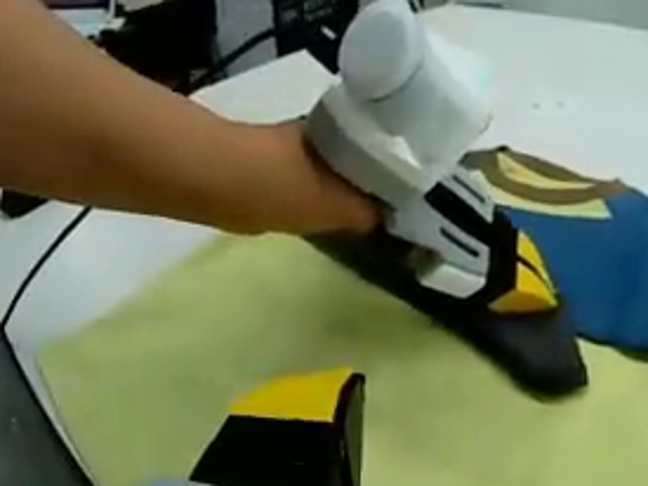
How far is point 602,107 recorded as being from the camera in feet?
1.726

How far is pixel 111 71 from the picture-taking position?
0.632 feet

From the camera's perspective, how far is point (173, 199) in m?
0.216

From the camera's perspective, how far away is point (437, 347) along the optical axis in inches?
11.17

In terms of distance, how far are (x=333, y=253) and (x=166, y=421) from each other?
175 mm

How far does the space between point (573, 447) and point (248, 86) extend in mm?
671

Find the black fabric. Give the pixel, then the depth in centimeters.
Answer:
(533, 343), 25.5 centimeters

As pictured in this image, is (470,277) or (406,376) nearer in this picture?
(470,277)

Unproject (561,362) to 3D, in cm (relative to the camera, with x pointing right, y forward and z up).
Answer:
(12.2, 24.1, -6.8)

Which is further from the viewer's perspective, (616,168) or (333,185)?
(616,168)

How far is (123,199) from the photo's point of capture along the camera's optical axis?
211 millimetres

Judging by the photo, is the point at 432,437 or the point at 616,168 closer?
the point at 432,437

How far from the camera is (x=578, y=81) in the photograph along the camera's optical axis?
2.006 ft

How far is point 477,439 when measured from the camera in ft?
0.755

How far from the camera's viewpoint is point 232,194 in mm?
221

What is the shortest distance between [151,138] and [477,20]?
38.50 inches

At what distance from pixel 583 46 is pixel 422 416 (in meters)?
0.789

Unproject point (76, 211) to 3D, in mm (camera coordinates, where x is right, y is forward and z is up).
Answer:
(-269, 486, 20)
